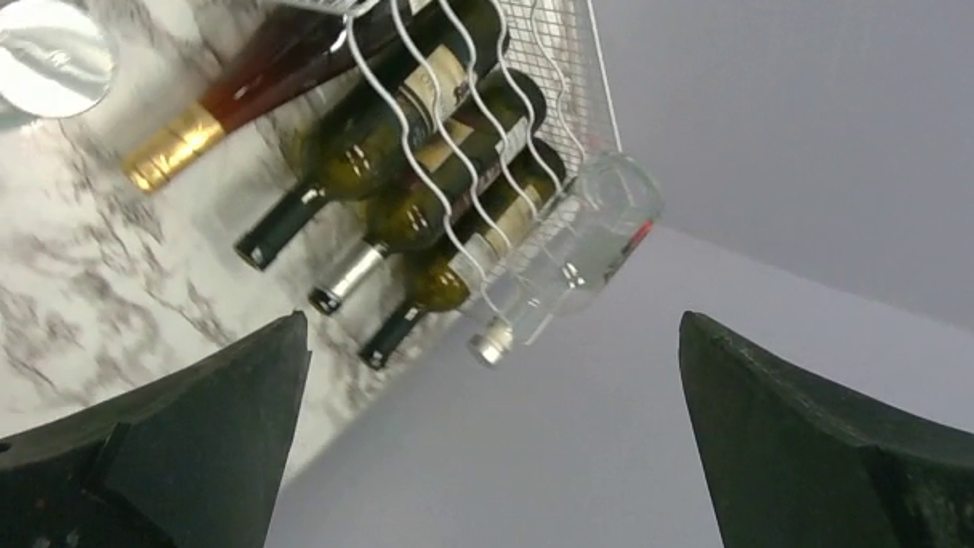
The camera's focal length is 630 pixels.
Would it be wrong to say the gripper is to the left of the marble in the wrist camera image?
a: no b: yes
Answer: b
Sweeping your gaze from the left side of the picture, which of the dark green bottle near 354,153 or the marble would you notice earlier?
a: the marble b: the dark green bottle
Answer: a
If this photo were printed on thin paper and viewed through the back against a light, would the gold cap near 194,132 appear to the right or left of the dark green bottle near 354,153?
a: right b: left
Answer: a
Suppose the gold cap near 194,132 is slid to the right in the camera's view while the gripper stays still. Relative to the gripper, is the gold cap near 194,132 moving away from it or toward it?
a: toward it b: away from it
Answer: a
